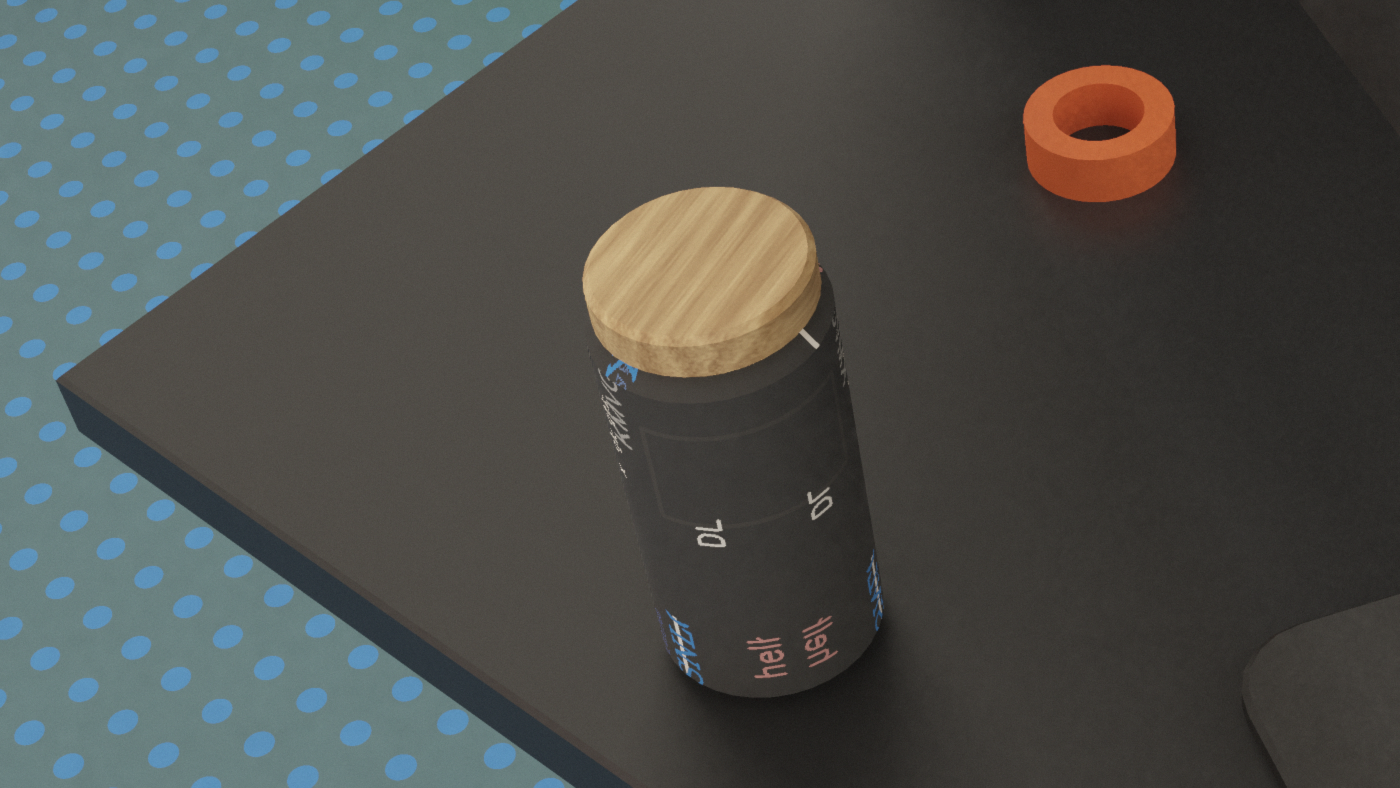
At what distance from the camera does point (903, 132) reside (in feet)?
3.139

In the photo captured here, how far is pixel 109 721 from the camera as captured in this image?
206.4cm

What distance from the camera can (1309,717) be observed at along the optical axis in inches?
28.75

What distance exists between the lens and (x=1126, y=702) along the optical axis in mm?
756

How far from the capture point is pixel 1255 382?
33.04 inches

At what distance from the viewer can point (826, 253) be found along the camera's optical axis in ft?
3.006

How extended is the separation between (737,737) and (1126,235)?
0.243 meters

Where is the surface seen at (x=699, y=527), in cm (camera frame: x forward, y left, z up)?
(72.2, 0.0, -3.7)

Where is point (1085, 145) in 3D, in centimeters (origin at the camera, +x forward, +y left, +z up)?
(90.6, -13.3, 8.6)

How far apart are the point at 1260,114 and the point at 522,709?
0.349 meters

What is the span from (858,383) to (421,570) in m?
0.157

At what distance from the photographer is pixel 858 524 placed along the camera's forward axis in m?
0.749

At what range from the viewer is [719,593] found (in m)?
0.740

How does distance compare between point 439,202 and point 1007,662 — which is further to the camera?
point 439,202

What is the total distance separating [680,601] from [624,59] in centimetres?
32.5

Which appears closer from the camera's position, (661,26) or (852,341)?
(852,341)

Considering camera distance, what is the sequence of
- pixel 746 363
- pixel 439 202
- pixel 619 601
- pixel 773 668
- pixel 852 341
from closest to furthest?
1. pixel 746 363
2. pixel 773 668
3. pixel 619 601
4. pixel 852 341
5. pixel 439 202
